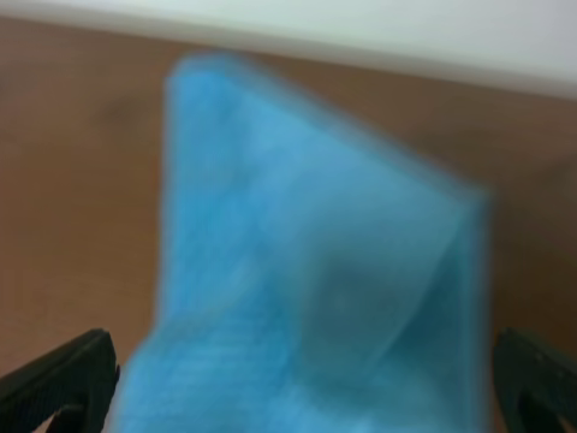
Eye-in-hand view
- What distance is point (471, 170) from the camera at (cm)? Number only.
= 26.5
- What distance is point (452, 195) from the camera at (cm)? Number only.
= 25.7
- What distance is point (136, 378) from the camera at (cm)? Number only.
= 21.6
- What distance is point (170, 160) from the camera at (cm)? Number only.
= 27.6
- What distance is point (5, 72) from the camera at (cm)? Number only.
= 31.8
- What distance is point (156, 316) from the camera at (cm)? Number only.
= 23.0
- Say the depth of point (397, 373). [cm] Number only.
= 21.2
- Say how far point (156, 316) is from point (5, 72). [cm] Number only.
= 24.8
